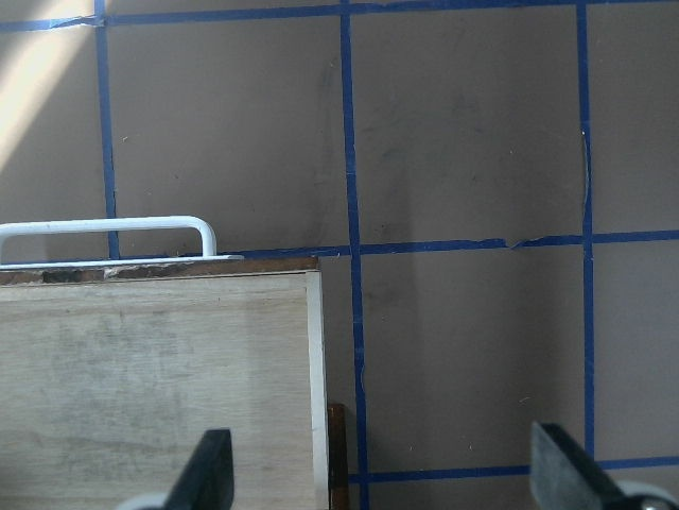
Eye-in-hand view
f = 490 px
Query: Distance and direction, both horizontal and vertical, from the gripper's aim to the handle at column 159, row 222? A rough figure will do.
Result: To aim the arm at the handle at column 159, row 222, jog it 14 centimeters to the left and 6 centimeters up.
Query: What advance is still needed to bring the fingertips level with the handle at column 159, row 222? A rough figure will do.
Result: Ignoring sideways offset, the handle at column 159, row 222 is ahead of the fingertips along the approach axis by 20 centimeters.
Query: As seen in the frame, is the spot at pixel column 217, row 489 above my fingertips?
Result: No.
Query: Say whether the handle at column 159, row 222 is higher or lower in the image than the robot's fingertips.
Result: The handle at column 159, row 222 is higher in the image.
